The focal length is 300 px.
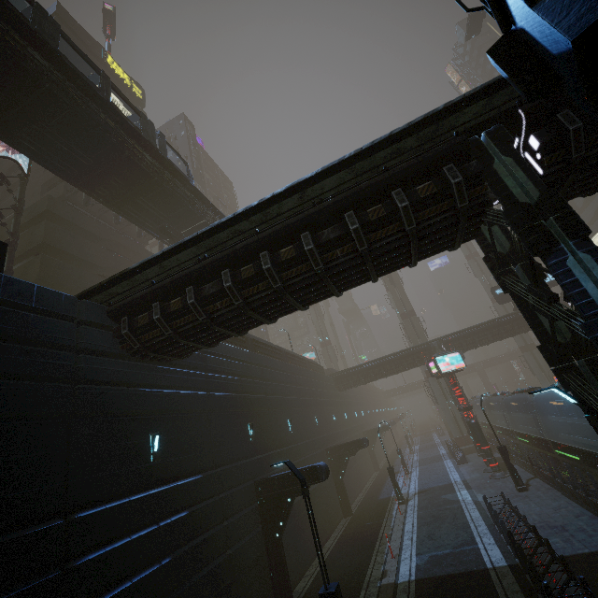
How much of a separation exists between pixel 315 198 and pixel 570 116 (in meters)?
6.15

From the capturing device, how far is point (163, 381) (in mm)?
11492

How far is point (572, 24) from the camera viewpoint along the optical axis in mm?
2105

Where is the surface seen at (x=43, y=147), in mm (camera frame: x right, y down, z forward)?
(-13575, -8065, 15883)

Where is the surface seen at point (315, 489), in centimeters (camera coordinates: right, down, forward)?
(111, 1289, 2027)

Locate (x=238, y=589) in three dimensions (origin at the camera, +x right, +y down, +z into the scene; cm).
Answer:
(-227, 1092, 1126)

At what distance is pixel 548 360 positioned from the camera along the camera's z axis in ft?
26.6

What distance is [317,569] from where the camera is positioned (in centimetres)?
1553

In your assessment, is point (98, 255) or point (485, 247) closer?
point (485, 247)

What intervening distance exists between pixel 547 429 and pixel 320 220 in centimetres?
2128

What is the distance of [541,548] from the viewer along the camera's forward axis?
10273 millimetres

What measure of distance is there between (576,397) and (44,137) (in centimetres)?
2436

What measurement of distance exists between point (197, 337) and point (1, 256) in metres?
5.86

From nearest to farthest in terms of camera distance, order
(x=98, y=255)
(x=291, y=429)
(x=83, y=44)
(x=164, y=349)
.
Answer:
1. (x=164, y=349)
2. (x=291, y=429)
3. (x=98, y=255)
4. (x=83, y=44)

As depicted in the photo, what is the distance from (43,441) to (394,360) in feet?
107

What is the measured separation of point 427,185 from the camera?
7.70 meters

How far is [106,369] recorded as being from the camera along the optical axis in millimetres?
9461

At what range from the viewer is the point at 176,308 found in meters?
9.47

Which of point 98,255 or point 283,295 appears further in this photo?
point 98,255

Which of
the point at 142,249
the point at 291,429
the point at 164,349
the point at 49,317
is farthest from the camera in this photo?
the point at 142,249

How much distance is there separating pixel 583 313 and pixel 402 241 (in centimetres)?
411

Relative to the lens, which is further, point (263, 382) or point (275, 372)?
point (275, 372)

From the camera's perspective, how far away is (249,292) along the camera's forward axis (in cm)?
902
